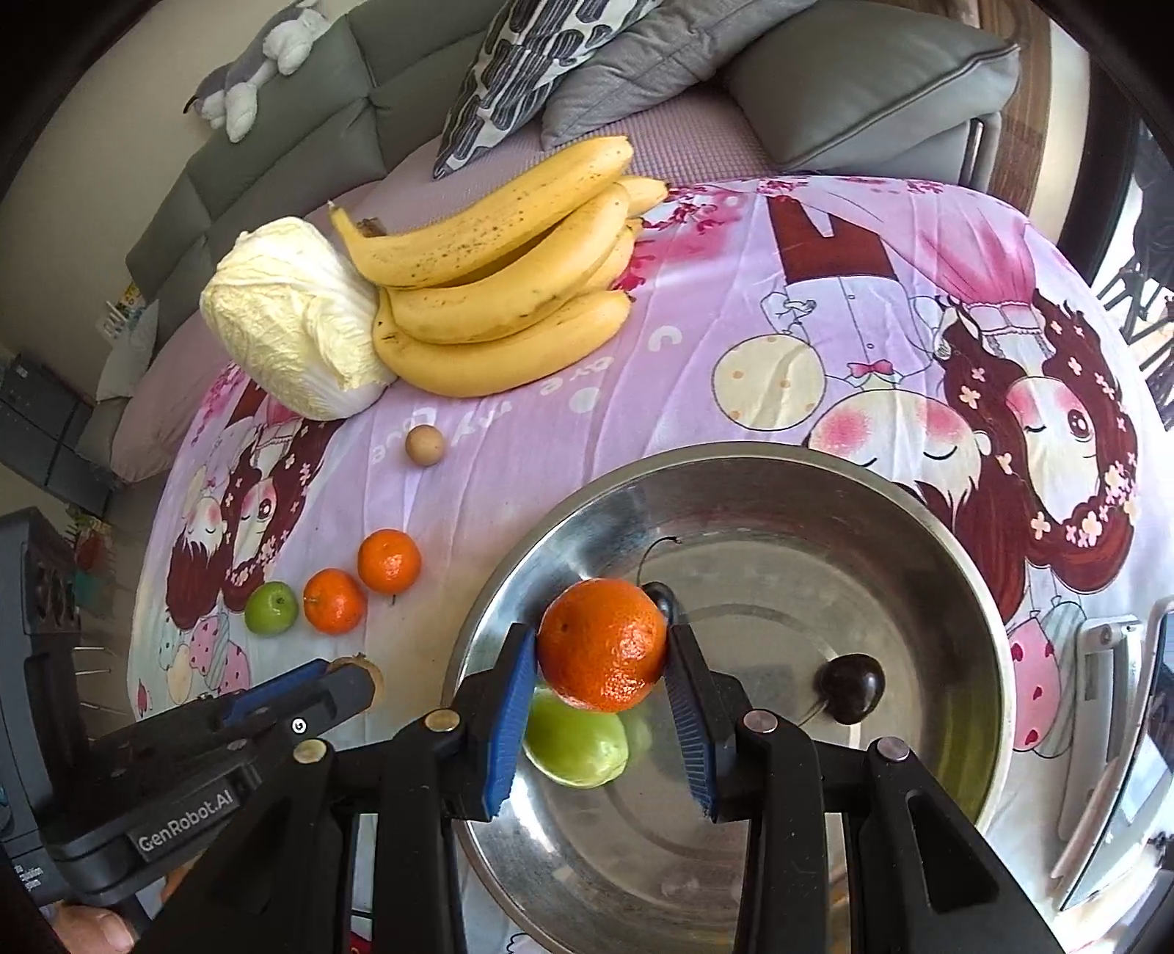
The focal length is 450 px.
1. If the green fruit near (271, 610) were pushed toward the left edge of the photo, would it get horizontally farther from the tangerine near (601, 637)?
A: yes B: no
A
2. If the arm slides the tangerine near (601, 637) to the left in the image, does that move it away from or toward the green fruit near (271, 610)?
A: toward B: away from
A
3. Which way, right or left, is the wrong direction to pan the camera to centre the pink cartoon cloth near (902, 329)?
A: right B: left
B
